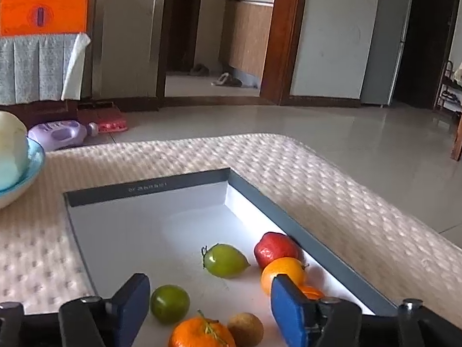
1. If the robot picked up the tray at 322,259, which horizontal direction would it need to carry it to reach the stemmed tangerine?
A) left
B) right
A
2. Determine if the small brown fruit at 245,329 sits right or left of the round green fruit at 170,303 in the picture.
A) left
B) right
B
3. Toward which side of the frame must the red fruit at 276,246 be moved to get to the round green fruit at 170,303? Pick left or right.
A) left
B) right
A
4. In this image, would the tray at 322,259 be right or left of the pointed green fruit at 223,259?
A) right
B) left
A
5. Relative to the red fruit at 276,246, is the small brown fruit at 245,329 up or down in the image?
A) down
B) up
A
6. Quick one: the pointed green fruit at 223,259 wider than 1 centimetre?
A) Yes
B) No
A
